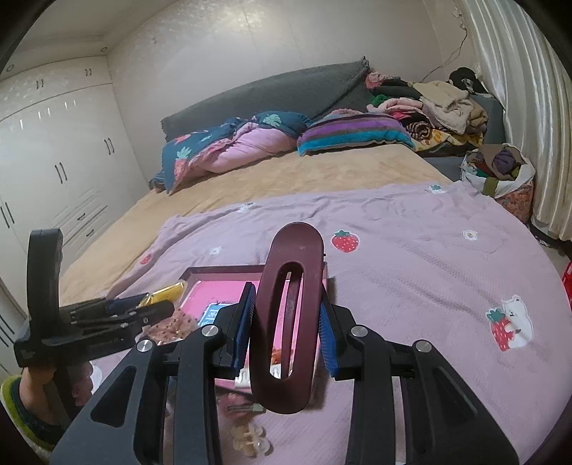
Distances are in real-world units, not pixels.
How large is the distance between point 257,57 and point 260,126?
3.793 ft

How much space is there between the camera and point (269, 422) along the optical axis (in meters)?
0.191

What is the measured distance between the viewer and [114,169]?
6.521ft

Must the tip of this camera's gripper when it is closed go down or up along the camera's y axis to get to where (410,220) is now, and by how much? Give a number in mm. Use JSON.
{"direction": "up", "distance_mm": 68}

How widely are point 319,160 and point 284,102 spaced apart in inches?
44.15

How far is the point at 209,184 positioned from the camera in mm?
1184

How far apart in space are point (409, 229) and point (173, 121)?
8.000 feet

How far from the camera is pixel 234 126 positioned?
1.298 meters

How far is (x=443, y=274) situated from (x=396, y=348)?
0.312 metres

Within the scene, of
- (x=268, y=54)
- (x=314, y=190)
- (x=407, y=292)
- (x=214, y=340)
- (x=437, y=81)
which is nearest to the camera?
(x=214, y=340)

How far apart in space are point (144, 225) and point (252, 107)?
4.804ft

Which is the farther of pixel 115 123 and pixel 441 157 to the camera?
pixel 115 123

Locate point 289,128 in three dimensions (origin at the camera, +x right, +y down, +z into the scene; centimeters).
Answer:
(2.9, -62.3, 118.3)

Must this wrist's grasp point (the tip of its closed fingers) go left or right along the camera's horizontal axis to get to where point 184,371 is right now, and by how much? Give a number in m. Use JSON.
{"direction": "left", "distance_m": 0.032}

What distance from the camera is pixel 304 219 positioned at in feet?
1.831

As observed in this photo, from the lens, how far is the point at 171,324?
32.2cm

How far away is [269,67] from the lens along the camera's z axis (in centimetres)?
167.1

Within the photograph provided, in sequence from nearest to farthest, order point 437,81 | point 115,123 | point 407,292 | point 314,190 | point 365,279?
point 407,292 → point 365,279 → point 314,190 → point 437,81 → point 115,123

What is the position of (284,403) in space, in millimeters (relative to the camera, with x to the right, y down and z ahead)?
(0, 75, 77)

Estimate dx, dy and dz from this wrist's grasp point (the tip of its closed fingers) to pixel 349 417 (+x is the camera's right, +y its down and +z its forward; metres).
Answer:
(0.073, 0.168, 0.045)

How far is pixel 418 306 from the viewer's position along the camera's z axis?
0.264 meters

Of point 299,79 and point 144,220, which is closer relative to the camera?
point 144,220

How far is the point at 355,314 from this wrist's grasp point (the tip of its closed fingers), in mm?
209

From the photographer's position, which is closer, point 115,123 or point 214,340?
point 214,340

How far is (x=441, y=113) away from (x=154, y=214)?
1.921 metres

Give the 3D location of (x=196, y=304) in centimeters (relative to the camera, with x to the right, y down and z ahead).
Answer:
(-17.5, 13.8, 39.6)

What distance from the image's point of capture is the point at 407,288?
0.296 meters
